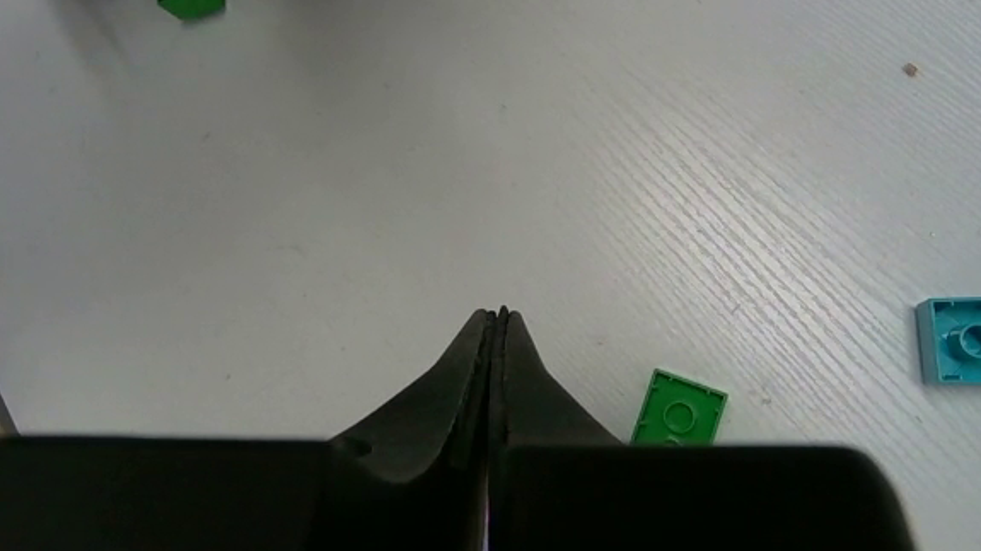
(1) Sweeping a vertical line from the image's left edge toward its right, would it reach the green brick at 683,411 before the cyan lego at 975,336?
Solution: yes
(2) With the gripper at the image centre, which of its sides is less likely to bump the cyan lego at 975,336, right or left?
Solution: left
